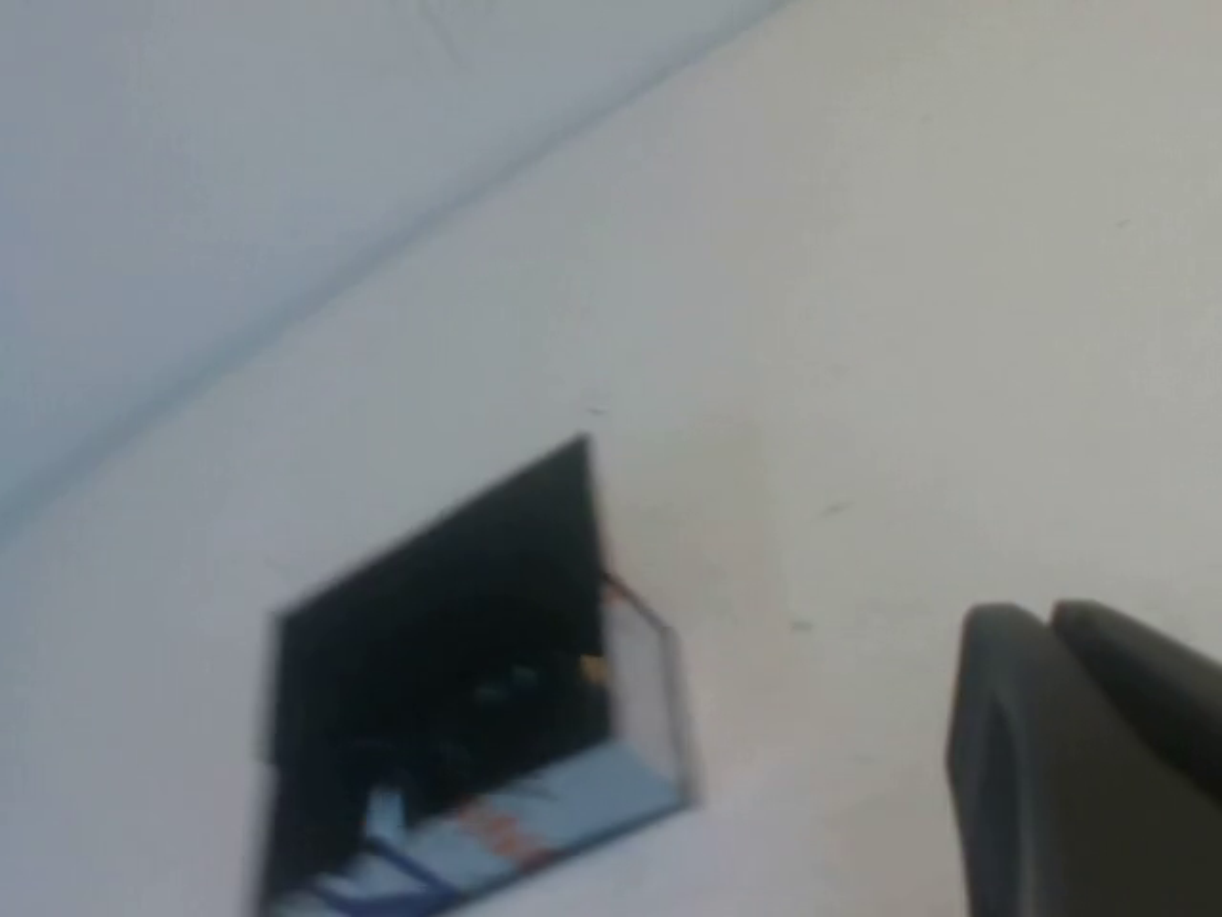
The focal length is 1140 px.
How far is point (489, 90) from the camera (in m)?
0.71
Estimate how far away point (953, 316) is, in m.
0.41
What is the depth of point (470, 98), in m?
0.72
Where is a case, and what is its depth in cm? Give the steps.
Location: (430, 595)
Edge pixels: (274, 781), (653, 613)
Size in the image = sqrt((653 - 274)^2 + (781 - 613)^2) = 415 px
Real size ≈ 14.7 cm
Depth = focal length * real size / size in the image = 1140 * 14.7 / 415 = 40.4 cm
